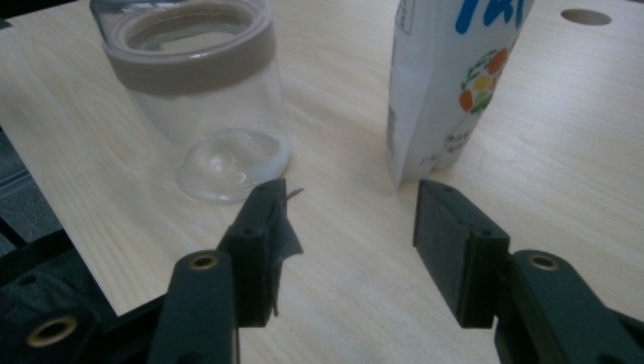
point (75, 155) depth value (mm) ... 238
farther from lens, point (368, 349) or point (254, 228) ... point (368, 349)
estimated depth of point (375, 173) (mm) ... 213
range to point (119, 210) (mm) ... 201
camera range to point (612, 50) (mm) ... 312
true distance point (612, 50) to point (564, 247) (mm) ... 260
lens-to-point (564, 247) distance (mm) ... 171
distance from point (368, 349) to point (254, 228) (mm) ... 96
